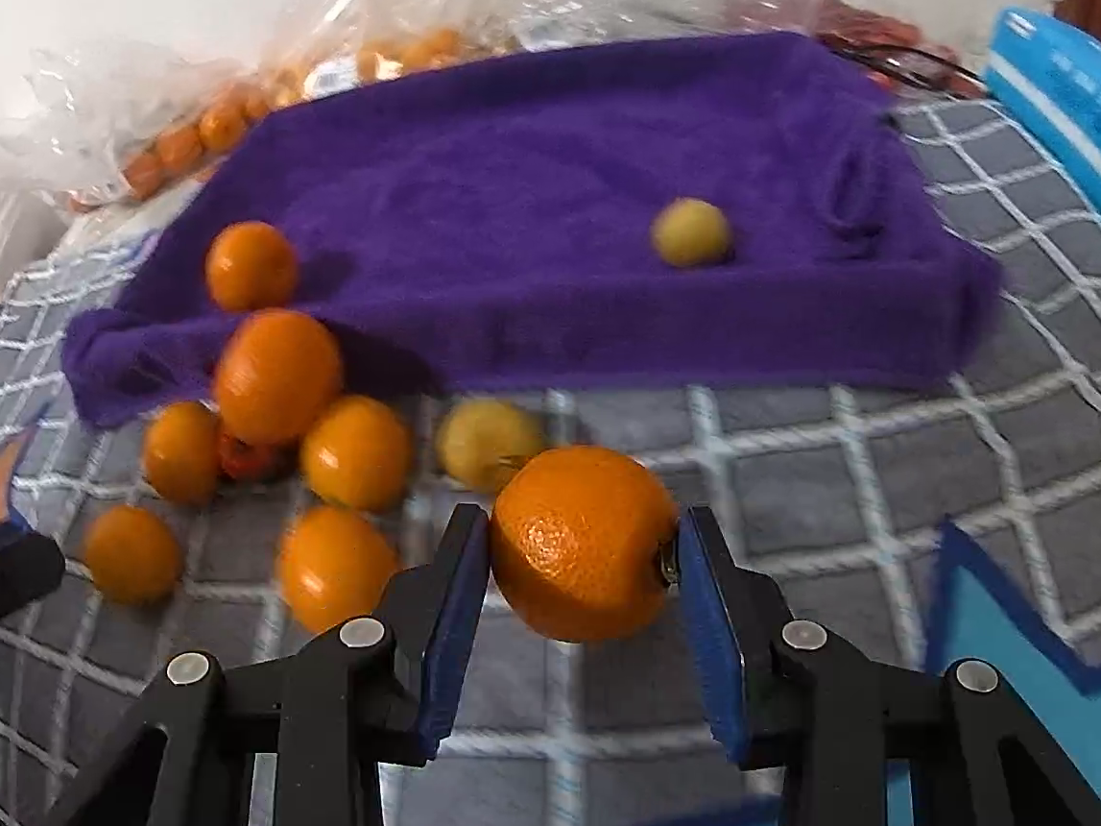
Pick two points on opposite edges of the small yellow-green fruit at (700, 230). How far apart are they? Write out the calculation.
True span ≈ 2.7 cm
Opposite edges: (651, 239), (729, 225)
Span in pixels = √((729 - 651)² + (239 - 225)²) = 79 px
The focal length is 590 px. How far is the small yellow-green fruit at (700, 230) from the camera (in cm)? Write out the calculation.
Depth = focal length · true span / span in pixels = 590 · 2.7 / 79 = 20.2 cm
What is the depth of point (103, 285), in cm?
28.8
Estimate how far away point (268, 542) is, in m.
0.159
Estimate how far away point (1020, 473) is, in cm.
13.2
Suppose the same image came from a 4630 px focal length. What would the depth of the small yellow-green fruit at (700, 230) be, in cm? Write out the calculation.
Depth = focal length · true span / span in pixels = 4630 · 2.7 / 79 = 158.2 cm
